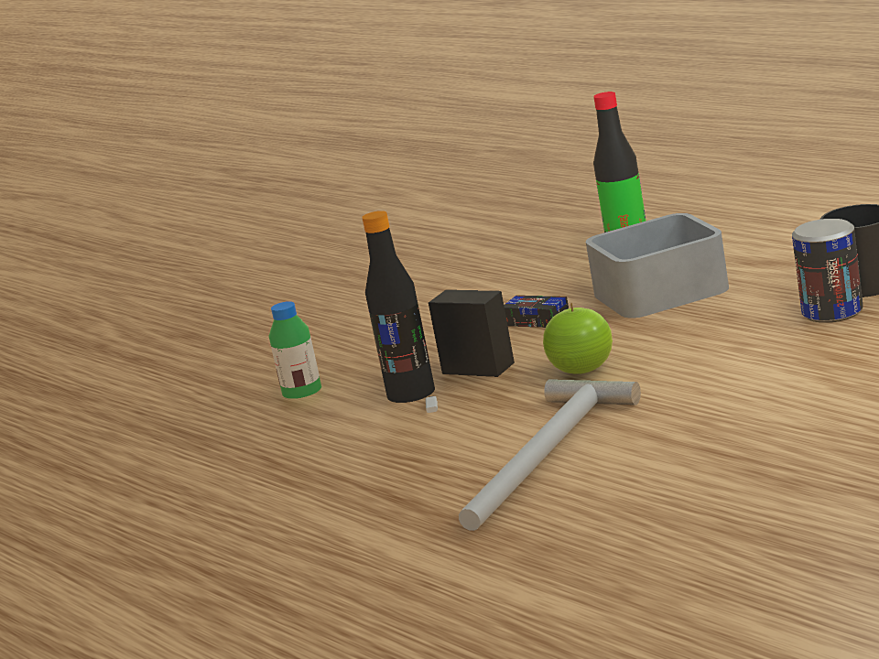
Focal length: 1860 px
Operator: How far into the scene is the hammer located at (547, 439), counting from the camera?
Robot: around 2.03 m
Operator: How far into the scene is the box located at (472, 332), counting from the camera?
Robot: around 2.27 m
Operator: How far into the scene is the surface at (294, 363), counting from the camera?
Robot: around 2.32 m
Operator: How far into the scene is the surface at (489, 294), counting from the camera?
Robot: around 2.28 m
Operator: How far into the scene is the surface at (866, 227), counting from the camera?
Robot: around 2.27 m
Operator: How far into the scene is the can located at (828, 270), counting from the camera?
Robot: around 2.22 m
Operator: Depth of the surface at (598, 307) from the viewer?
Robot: around 2.44 m
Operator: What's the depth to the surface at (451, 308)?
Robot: around 2.27 m
